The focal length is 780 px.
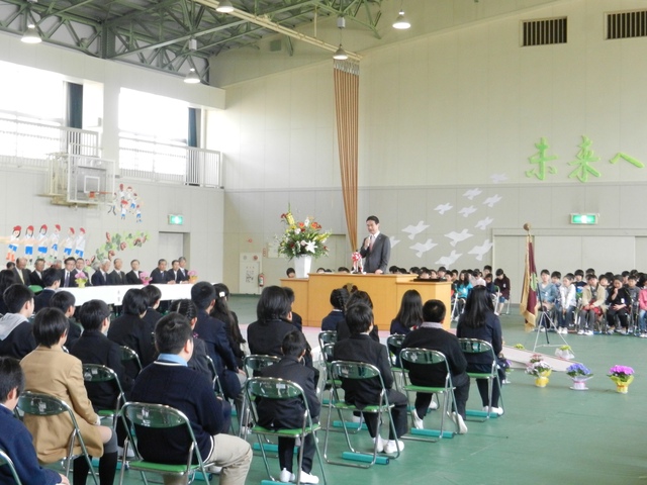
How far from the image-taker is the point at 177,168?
73.8ft

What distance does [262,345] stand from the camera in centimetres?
604

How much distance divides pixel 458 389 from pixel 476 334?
68cm

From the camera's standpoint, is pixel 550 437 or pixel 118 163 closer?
pixel 550 437

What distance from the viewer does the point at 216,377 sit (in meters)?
5.86

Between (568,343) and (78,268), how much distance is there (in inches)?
379

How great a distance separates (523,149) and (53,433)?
54.6 feet

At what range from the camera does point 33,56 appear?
1812 cm

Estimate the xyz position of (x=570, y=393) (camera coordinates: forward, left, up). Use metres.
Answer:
(8.64, -2.74, -1.68)

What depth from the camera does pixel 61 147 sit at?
19031mm

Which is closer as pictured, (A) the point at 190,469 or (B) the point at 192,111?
(A) the point at 190,469

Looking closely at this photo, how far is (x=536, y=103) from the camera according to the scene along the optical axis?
19062 mm

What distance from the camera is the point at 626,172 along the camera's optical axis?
18.1 m

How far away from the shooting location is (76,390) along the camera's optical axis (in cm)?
434

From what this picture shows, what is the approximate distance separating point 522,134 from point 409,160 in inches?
120

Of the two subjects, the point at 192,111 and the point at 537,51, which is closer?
the point at 537,51

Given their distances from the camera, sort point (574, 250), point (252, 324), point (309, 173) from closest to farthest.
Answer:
point (252, 324) < point (574, 250) < point (309, 173)

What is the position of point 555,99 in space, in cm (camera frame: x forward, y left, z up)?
(1886, -562, 346)

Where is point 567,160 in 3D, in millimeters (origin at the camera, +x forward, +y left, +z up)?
(18734, -5872, 1982)

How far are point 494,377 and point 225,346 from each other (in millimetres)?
2687

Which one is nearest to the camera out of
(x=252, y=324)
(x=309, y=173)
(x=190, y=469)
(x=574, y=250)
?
(x=190, y=469)

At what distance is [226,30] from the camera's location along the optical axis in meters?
22.1

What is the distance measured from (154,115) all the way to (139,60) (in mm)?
1592
